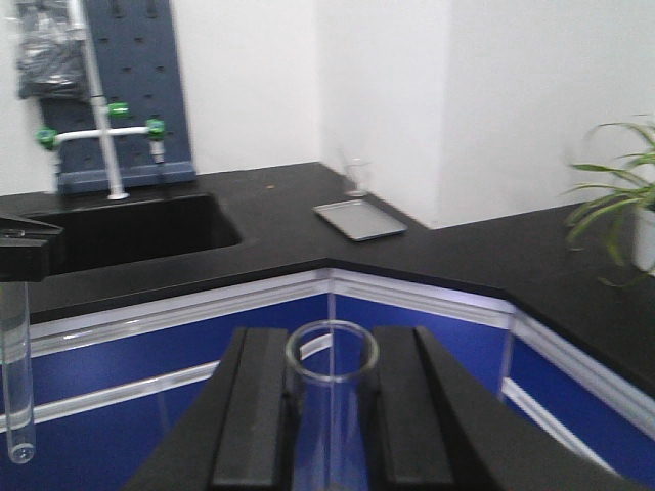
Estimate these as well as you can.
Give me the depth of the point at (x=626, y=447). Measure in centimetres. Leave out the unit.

78.9

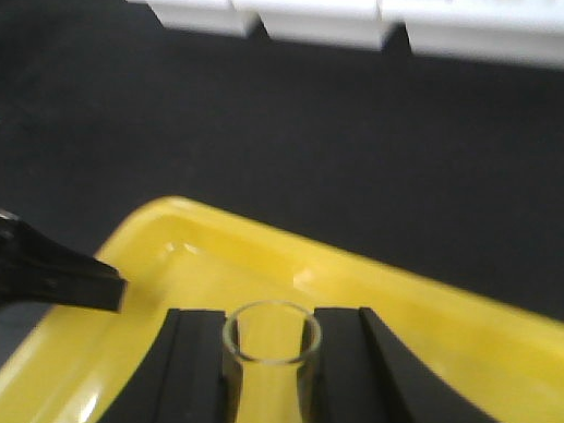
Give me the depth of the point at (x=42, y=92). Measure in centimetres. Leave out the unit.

63.2

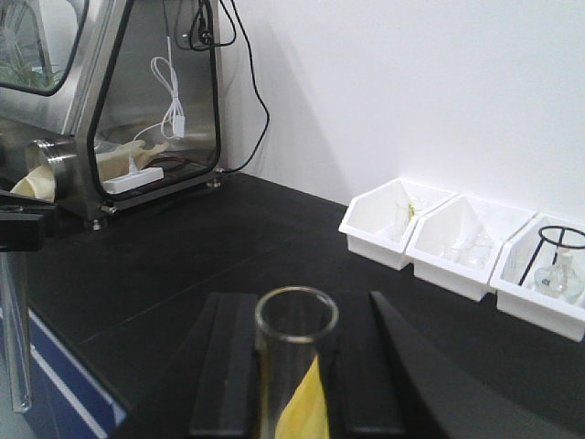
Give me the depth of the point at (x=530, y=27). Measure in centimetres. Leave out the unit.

82.9

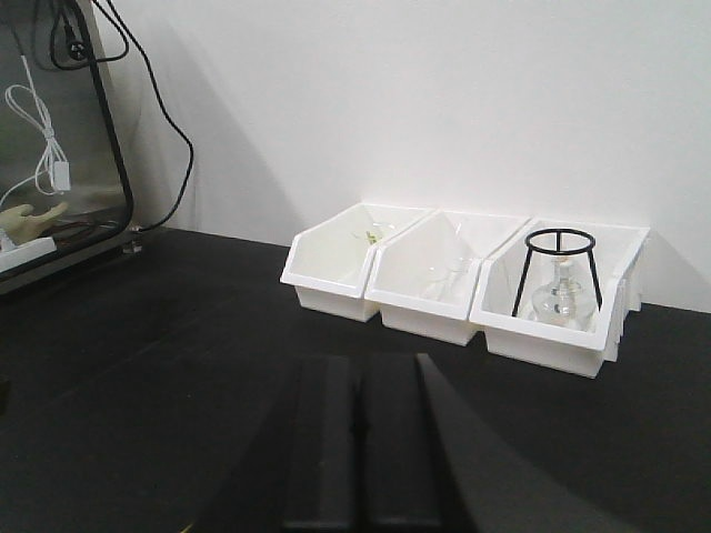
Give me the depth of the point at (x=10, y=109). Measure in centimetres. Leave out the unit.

102.9

